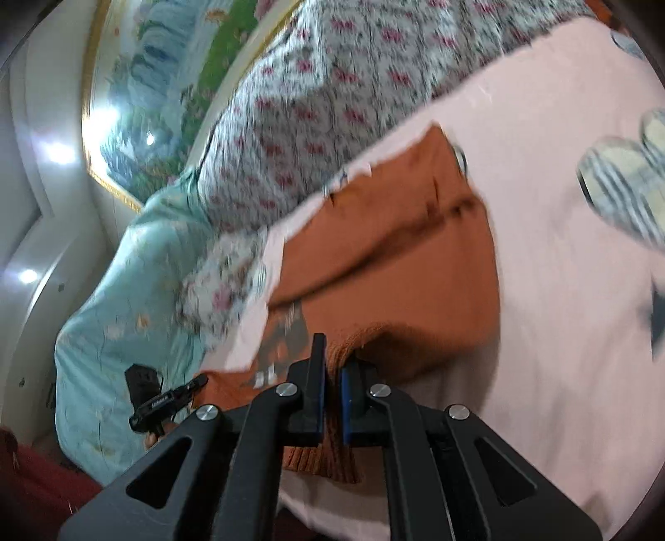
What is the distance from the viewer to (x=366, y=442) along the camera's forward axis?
0.214ft

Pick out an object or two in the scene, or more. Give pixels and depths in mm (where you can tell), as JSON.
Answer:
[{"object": "light blue quilt", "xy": [125, 283], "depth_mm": 657}, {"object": "pink sheet", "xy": [561, 250]}]

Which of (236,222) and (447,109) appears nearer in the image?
(447,109)

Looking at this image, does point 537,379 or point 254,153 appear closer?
point 537,379

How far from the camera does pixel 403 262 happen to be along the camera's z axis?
0.995 ft

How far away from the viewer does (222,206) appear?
823mm

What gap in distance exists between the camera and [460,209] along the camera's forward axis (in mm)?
253

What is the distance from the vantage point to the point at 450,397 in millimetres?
171

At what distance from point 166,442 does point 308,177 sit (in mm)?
686

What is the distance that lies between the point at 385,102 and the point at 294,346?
525mm

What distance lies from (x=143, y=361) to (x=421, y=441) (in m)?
0.92

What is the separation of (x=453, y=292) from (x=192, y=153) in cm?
112.2

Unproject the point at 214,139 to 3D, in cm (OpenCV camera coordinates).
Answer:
(-36.6, -44.0, 67.2)

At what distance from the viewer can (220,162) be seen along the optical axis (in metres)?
0.68

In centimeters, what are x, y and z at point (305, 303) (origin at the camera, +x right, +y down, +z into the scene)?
(-4.3, 4.5, 45.4)

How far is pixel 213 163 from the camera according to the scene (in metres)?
0.71

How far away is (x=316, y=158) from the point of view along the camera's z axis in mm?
606
